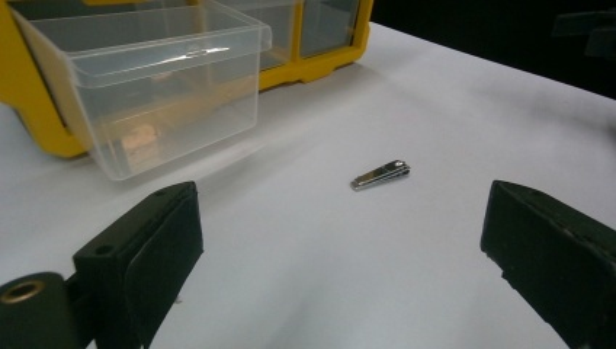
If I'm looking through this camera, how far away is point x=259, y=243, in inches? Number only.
7.9
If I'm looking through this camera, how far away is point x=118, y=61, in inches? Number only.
5.9
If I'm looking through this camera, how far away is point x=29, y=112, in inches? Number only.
7.8
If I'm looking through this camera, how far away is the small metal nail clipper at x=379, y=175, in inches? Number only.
10.2
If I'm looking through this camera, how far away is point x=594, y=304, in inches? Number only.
2.4
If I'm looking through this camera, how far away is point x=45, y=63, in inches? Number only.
6.8
